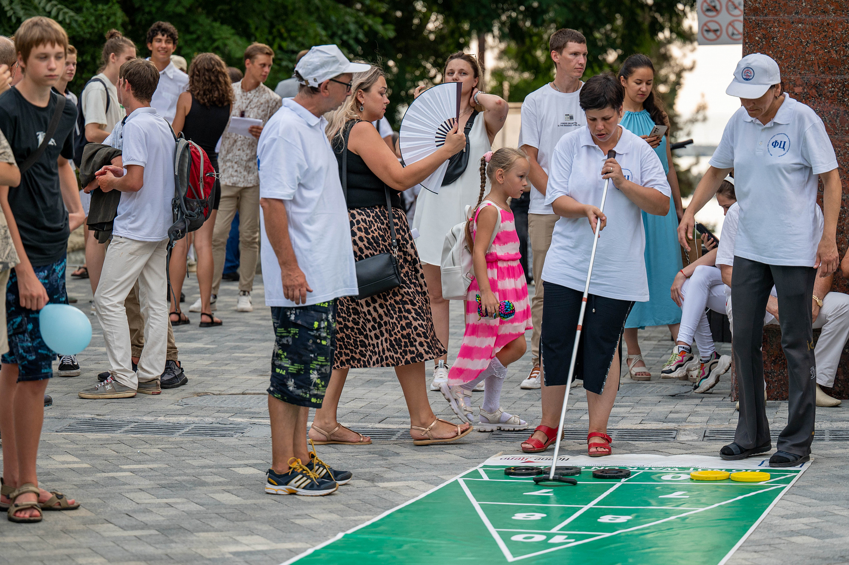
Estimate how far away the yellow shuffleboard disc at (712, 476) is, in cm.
976.9
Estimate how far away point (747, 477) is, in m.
9.702
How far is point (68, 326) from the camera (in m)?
8.385
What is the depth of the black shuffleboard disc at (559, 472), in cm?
988.8
